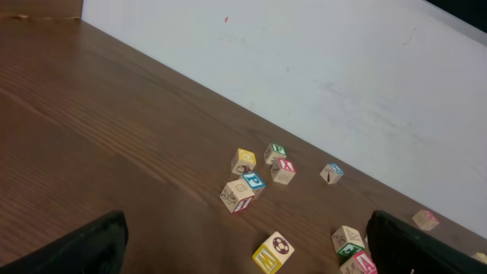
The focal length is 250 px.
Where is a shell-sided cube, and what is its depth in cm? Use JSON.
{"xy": [283, 168], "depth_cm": 41.7}
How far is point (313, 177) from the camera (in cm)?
49.9
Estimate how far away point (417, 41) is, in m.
0.49
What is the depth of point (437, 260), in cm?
6.1
